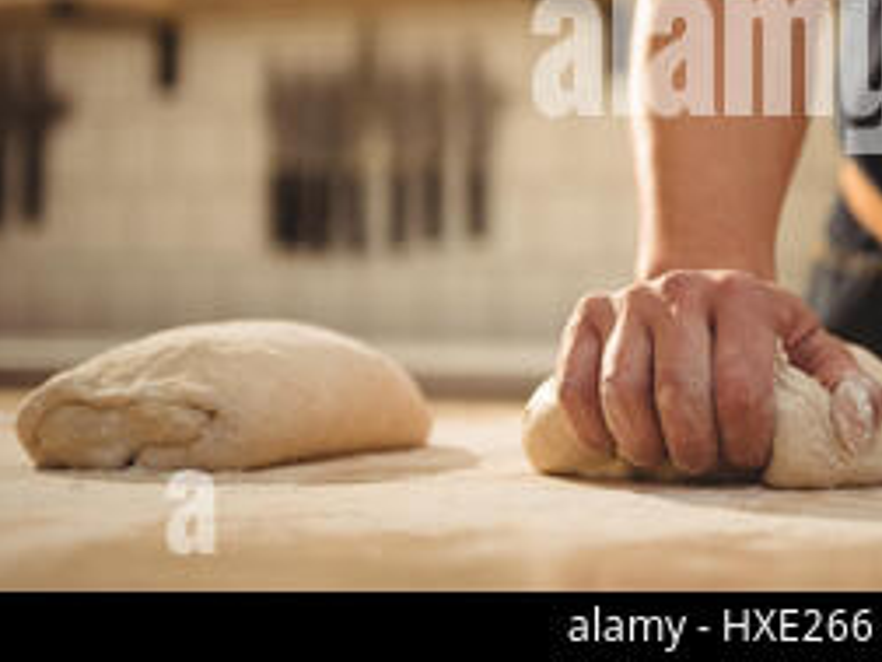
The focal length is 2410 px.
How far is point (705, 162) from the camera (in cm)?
131.7
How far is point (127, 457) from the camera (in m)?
1.30
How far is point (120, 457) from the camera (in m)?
1.29
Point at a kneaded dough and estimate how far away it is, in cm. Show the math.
Position in the image: (225, 401)
Opposite edges: (19, 415), (418, 390)
Span in the image = sqrt((418 - 19)^2 + (415 - 390)^2) = 400 px
True span: about 22.0 cm
Depth = focal length * true span / span in the image = 2410 * 22.0 / 400 = 132.6 cm
